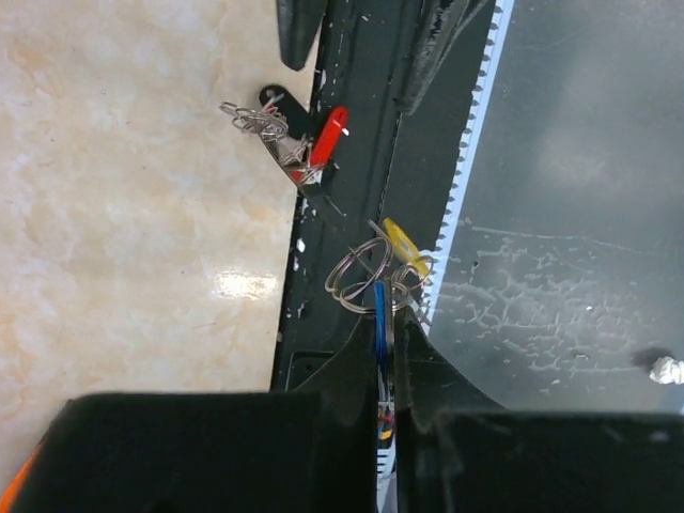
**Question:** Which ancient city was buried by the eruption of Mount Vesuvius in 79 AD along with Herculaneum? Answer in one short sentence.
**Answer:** Pompeii was buried by the eruption.

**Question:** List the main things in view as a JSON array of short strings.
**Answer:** ["red plastic piece", "black plastic piece", "yellow plastic piece", "thin metal rings or wire loops", "pale toothed strip", "crumpled white scrap", "gripper jaws"]

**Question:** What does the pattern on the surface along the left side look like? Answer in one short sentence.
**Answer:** It has a cream and tan mottled pattern, like marble.

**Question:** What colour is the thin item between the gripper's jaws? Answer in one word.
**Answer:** Blue

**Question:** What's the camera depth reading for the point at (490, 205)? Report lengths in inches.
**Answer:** 14.8 inches

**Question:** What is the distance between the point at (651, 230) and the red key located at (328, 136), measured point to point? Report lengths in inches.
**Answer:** 12.4 inches

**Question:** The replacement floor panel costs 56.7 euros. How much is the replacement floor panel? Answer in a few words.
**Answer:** 56.7 euros

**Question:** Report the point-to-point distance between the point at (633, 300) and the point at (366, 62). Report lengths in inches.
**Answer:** 13.6 inches

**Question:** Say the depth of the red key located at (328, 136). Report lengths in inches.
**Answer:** 13.4 inches

